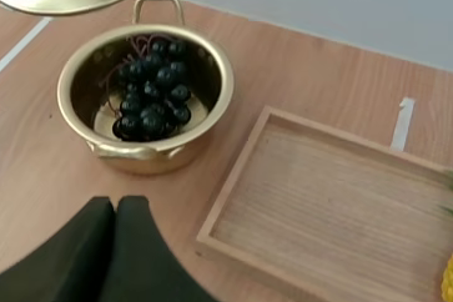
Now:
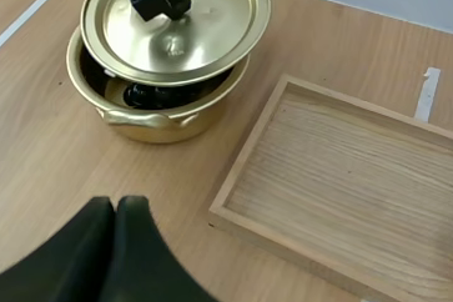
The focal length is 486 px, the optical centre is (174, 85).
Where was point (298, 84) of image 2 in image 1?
[280, 115]
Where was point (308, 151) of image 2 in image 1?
[291, 180]
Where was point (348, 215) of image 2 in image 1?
[329, 242]
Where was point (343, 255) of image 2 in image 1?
[325, 281]
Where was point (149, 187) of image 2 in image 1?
hidden
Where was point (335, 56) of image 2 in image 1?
[315, 88]
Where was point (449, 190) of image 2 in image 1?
[425, 216]
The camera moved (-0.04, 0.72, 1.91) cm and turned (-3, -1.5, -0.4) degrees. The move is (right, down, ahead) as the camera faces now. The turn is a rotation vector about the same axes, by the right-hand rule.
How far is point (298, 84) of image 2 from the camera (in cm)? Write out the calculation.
Same point in image 1: (280, 115)
Lens distortion: small
Corrected for the turn = (280, 115) rotated by (3, 1.5, 0.4) degrees = (293, 90)
Disparity in y = 90 - 84 = 6 px, too small to triangulate
Depth: about 45.6 cm
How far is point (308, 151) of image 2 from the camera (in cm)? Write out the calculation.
Same point in image 1: (291, 180)
Lens distortion: small
Corrected for the turn = (291, 180) rotated by (3, 1.5, 0.4) degrees = (303, 155)
Disparity in x = 303 - 308 = -5 px, too small to triangulate
Depth: about 42.6 cm
